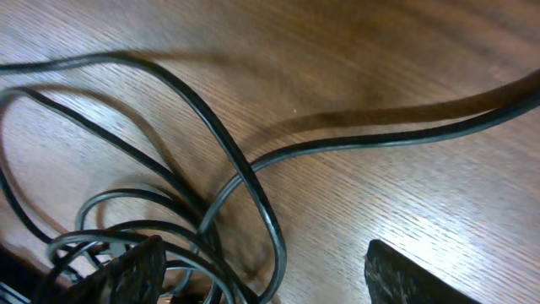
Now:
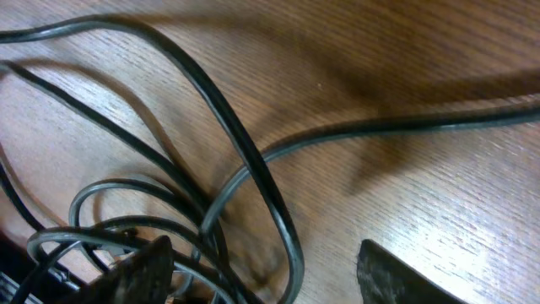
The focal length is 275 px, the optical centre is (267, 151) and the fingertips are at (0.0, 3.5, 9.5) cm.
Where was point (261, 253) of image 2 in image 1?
[251, 248]
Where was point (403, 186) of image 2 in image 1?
[363, 188]
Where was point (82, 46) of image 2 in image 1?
[94, 75]
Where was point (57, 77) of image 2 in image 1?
[69, 100]
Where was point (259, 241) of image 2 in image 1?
[249, 239]
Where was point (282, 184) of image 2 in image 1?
[267, 189]
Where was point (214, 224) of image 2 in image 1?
[211, 225]
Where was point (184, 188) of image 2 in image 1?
[183, 195]
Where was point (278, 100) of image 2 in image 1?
[263, 121]
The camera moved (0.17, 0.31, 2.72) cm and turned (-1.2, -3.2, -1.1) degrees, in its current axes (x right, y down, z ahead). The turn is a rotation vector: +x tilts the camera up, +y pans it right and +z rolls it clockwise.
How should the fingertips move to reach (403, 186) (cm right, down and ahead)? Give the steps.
Match in image 1: (363, 188)
Lens distortion: small
With the camera's turn undone = (363, 188) rotated by (1.2, 3.2, 1.1) degrees = (380, 185)
Disparity in x = 380 - 403 = -23 px
Pixels from centre = 380 - 267 = 113 px
Depth = (focal length * move right - pixels from centre * move ahead) / disparity = (275 * 0.17 - 113 * 2.72) / (-23) = (46.75 - 307.36) / (-23) = -260.61 / (-23) = 11.3 cm
Right of the camera = (x - centre x) * depth / focal length = (403 - 267) * 11.3 / 275 = 5.6 cm
Down from the camera = (y - centre y) * depth / focal length = (186 - 151) * 11.3 / 275 = 1.4 cm
Offset = (right, down, depth) - fingertips = (5.6, 1.4, 11.3) - (0.0, 3.5, 9.5) = (5.6, -2.1, 1.8) cm
Between the fingers? no
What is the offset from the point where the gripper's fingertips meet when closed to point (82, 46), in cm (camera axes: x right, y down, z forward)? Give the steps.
Match in image 1: (94, 75)
Lens distortion: small
With the camera's turn undone = (94, 75) rotated by (1.2, 3.2, 1.1) degrees = (115, 68)
Disparity in x = 115 - 82 = 33 px
Pixels from centre = 115 - 267 = -152 px
Depth = (focal length * move right - pixels from centre * move ahead) / disparity = (275 * 0.17 - (-152) * 2.72) / 33 = (46.75 - (-413.44)) / 33 = 460.19 / 33 = 13.9 cm
Right of the camera ≈ -9.5 cm
Down from the camera ≈ -5.4 cm
Offset = (right, down, depth) - fingertips = (-9.5, -5.4, 13.9) - (0.0, 3.5, 9.5) = (-9.5, -8.9, 4.4) cm
Between the fingers? no
